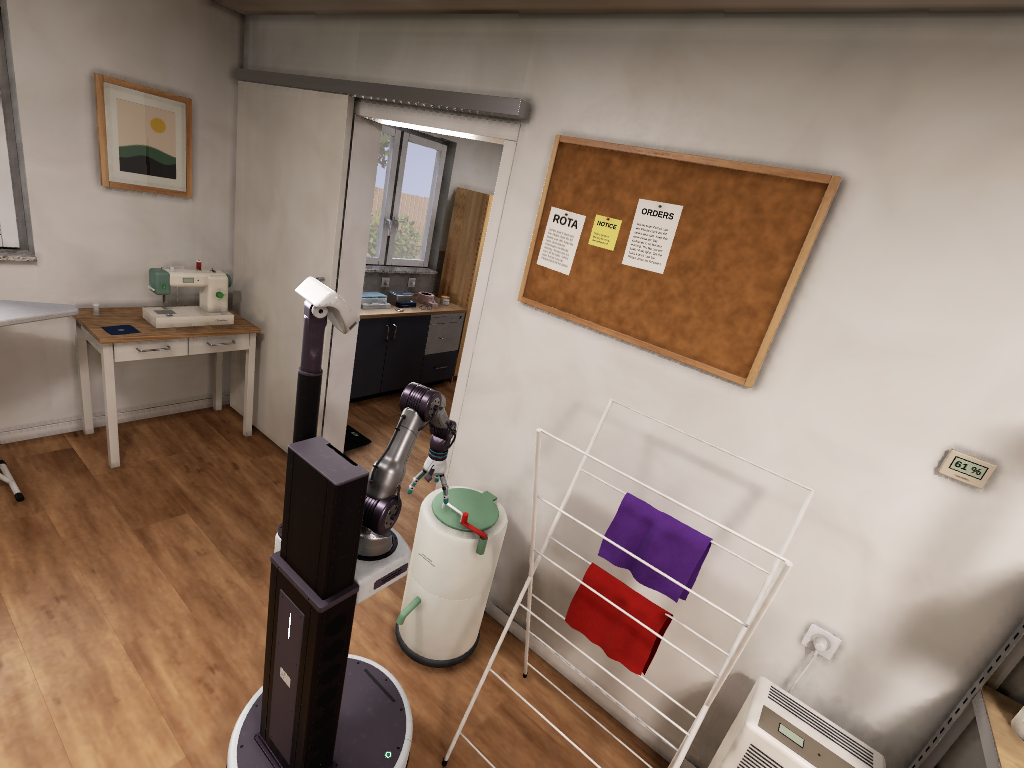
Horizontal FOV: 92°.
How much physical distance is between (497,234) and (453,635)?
63.19 inches

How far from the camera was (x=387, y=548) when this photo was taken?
4.118ft

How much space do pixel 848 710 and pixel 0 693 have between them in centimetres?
264.7

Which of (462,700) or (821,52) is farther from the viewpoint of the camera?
(462,700)

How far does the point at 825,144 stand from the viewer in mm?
1289

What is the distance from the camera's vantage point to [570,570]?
6.559ft

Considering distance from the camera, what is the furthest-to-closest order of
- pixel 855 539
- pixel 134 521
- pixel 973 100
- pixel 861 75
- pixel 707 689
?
1. pixel 134 521
2. pixel 707 689
3. pixel 855 539
4. pixel 861 75
5. pixel 973 100

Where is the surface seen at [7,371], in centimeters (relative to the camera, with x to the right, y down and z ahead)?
(-262.0, -6.5, 254.6)

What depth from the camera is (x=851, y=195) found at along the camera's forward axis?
1.273 meters

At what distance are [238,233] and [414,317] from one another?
1.409 metres

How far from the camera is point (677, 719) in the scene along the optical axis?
181.2 cm

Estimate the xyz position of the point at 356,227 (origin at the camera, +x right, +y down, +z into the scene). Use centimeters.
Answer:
(-81.7, -82.2, 257.6)

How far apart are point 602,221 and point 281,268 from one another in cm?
201.3

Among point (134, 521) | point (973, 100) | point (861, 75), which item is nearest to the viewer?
point (973, 100)

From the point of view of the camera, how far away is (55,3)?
7.207 feet

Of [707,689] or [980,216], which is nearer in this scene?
[980,216]

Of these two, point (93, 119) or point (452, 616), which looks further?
point (93, 119)

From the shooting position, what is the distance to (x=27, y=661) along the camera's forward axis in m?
1.676

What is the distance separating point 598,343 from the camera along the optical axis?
5.799 ft

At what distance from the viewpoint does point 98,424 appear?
2952 mm

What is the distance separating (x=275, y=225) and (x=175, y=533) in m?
1.702

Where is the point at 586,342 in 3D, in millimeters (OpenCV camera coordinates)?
(273, -152, 1796)

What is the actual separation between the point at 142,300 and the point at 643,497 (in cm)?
302.3
